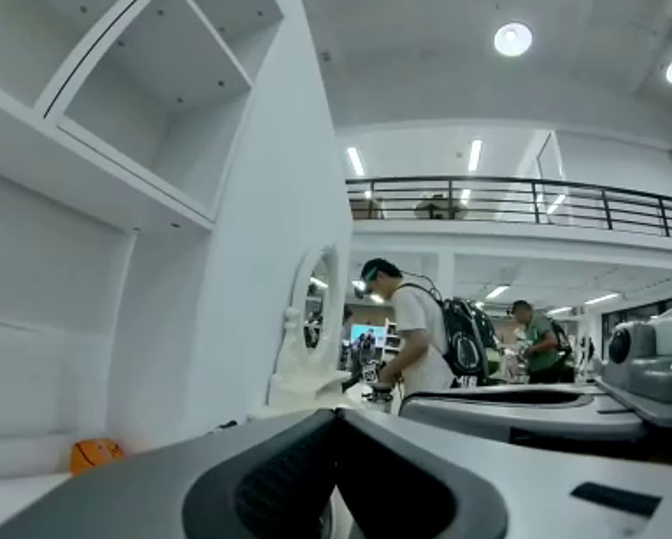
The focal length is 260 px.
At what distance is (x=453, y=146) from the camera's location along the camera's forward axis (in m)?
4.497

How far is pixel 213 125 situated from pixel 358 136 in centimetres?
478.2

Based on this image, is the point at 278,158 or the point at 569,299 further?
the point at 569,299

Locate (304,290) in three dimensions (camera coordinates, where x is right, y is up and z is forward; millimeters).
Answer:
(-154, -102, 1280)

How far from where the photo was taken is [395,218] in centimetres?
425.9

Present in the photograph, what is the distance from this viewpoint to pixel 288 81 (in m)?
1.075

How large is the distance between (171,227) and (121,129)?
278 millimetres

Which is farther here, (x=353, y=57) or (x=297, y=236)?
(x=353, y=57)

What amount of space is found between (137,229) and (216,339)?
42.6 cm

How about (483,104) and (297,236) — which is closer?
(297,236)

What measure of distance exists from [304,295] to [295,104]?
92.6 cm

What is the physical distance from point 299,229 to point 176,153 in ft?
2.643

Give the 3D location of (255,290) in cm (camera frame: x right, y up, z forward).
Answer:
(-29.9, -7.7, 95.8)

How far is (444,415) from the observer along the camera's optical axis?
10.4 cm

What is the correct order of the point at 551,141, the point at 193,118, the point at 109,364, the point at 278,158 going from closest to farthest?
the point at 109,364 < the point at 193,118 < the point at 278,158 < the point at 551,141

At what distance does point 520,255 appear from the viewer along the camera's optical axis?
3450 millimetres

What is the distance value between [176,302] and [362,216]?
4.137 meters

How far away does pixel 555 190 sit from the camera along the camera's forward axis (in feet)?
12.171

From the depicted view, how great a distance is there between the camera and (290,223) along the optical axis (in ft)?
3.945

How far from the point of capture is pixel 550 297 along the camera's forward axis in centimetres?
431.7

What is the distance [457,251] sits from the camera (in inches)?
144.14

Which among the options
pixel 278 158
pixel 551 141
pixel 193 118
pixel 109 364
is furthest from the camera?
pixel 551 141

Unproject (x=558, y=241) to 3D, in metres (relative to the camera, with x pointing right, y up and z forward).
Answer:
(3.349, 0.459, 3.328)
